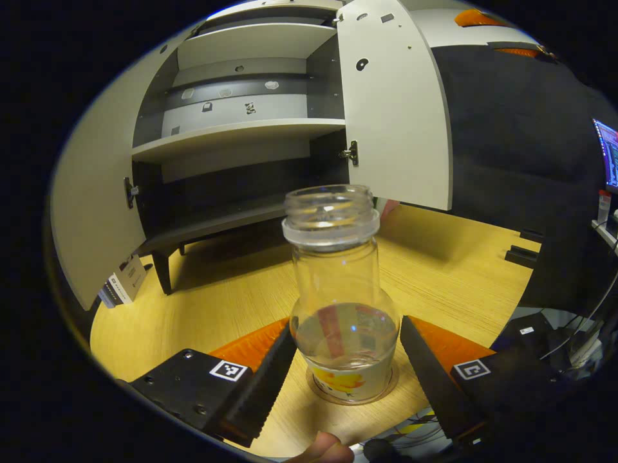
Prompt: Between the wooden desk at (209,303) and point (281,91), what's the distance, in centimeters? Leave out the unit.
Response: 71.3

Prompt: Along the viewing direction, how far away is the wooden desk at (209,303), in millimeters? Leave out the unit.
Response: 318

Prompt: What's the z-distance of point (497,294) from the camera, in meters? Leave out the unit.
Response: 0.197

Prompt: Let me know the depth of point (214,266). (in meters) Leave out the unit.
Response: 0.452

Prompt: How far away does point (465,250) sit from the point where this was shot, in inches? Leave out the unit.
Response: 13.3

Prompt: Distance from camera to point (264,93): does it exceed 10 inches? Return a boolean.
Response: True

